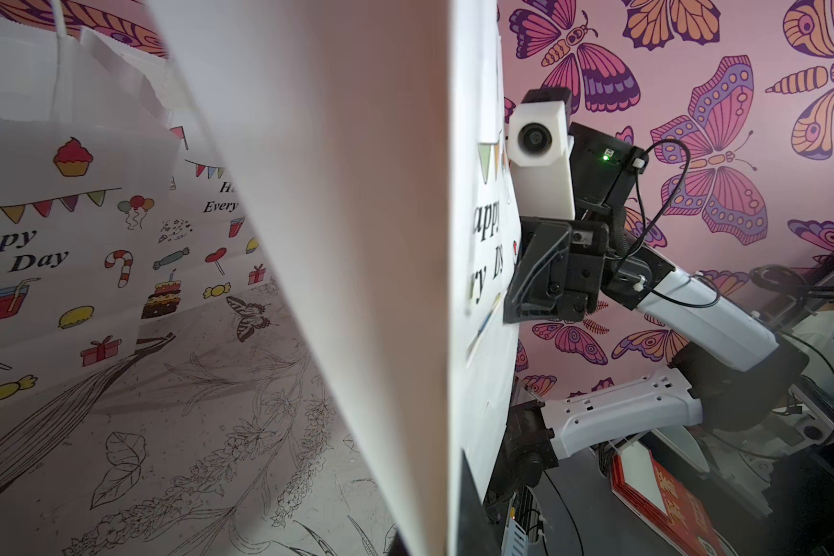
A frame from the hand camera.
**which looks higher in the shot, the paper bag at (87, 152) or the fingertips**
the paper bag at (87, 152)

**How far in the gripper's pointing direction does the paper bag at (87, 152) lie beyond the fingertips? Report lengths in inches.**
about 7.0 inches

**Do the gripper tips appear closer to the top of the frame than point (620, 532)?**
yes

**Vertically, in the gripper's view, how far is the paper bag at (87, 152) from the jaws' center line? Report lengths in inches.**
2.4 inches up

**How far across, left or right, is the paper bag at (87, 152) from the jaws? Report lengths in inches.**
9.9 inches left

